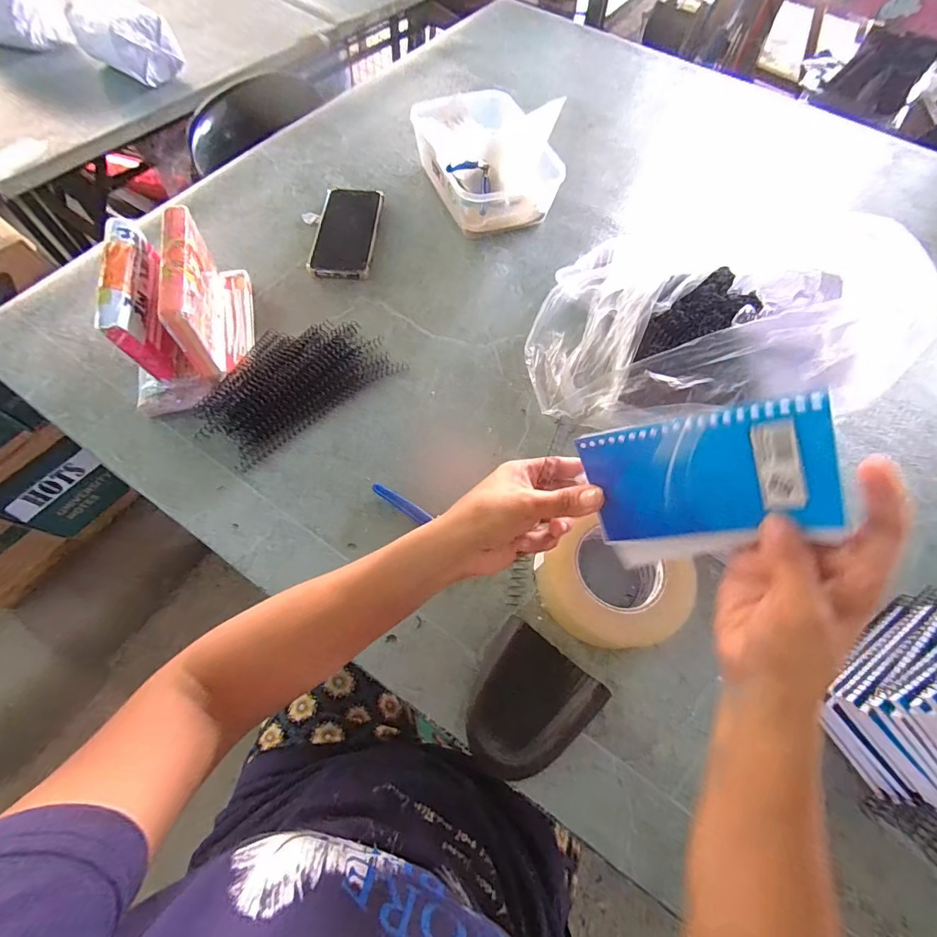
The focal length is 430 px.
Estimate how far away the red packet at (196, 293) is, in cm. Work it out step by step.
Edges: (187, 208), (193, 371)
Real size across the line of sight ≈ 17.8 cm
Size in pixels = √((193 - 187)² + (371 - 208)²) = 163 px
Depth = focal length × real size / size in pixels = 430 × 17.8 / 163 = 47.0 cm
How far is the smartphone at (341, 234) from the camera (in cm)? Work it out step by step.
Edges: (355, 189), (336, 278)
Real size across the line of sight ≈ 12.7 cm
Size in pixels = √((355 - 336)² + (278 - 189)²) = 91 px
Depth = focal length × real size / size in pixels = 430 × 12.7 / 91 = 60.0 cm
